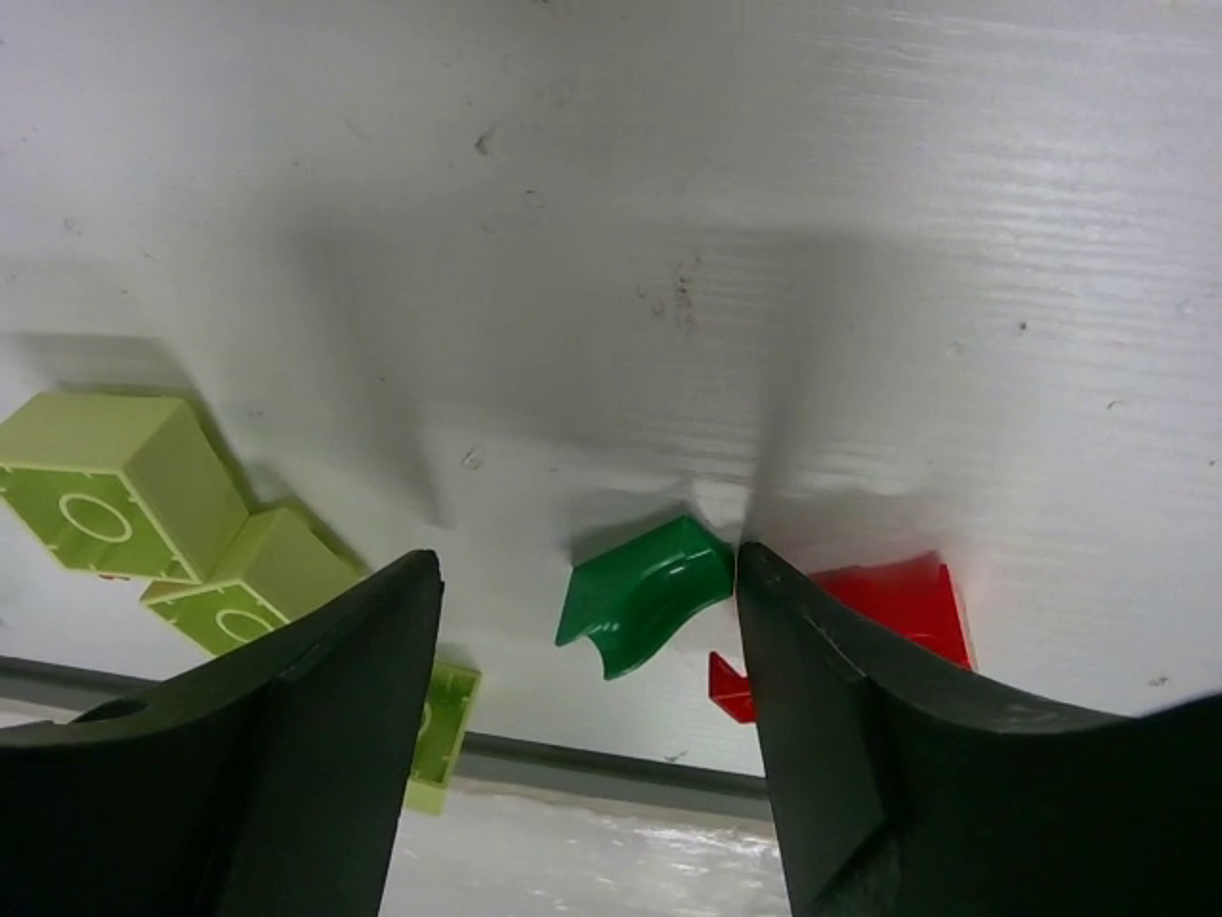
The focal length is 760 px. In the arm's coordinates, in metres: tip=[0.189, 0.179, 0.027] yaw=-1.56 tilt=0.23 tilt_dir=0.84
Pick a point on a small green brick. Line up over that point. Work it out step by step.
Small green brick: pixel (451, 686)
Spot straight below the gripper: (594, 536)
Gap right in the image ≈ -0.040 m
Gap up in the image ≈ -0.061 m
Image right, in the arm's axes = (cos(yaw), sin(yaw)) = (cos(-1.56), sin(-1.56)) = (0.011, -1.000)
Image up, in the arm's axes = (-sin(yaw), cos(yaw)) = (1.000, 0.011)
Move = gap right × image right + gap up × image up = -0.040 × (0.011, -1.000) + (-0.061) × (1.000, 0.011) = (-0.061, 0.039) m
Goal = tip + move = (0.189, 0.179) + (-0.061, 0.039) = (0.128, 0.218) m
Distance to move = √((-0.061)² + 0.039²) = 0.072 m
Lined up already (within 0.02 m)? 0.072 ≥ 0.02, so no
